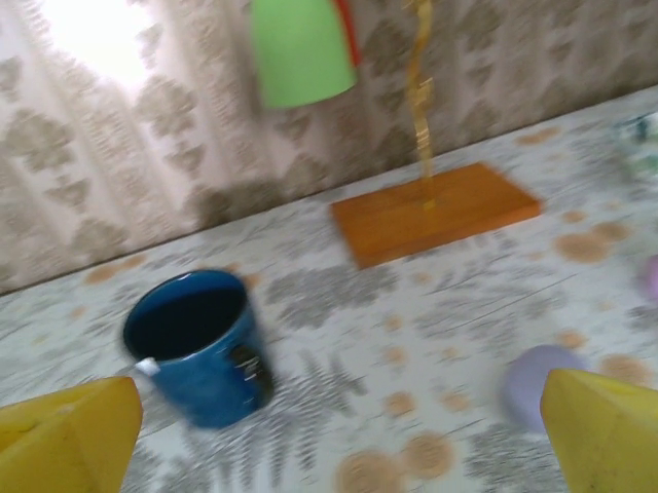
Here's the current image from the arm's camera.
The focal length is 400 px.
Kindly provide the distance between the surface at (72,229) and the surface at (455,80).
551 mm.
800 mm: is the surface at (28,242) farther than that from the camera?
No.
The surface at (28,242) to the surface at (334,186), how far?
399 mm.
